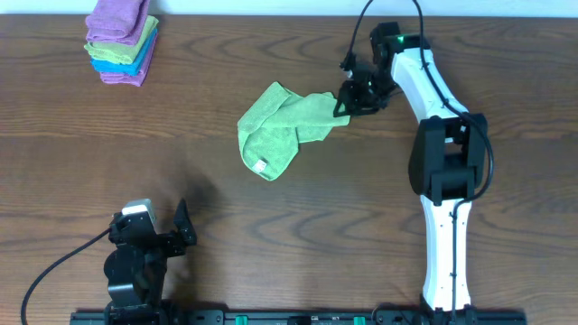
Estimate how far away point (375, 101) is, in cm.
87.1
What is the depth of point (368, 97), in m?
0.861
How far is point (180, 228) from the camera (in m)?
0.724
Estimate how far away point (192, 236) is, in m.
0.734
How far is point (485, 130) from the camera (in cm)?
58.7
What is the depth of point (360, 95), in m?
0.872
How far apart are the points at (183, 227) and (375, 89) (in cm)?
46.2
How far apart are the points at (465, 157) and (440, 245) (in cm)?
14.2
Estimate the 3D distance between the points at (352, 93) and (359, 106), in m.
0.032
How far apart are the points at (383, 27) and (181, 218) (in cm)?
53.2
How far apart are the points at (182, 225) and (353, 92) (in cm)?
43.9
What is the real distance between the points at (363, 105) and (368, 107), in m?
0.020
